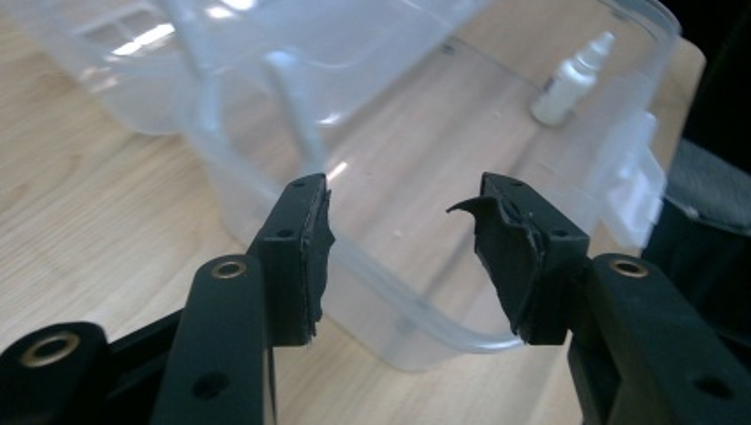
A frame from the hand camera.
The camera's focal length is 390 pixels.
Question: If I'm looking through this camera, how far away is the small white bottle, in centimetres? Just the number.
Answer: 31.8

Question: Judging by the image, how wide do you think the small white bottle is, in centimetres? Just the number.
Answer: 3.2

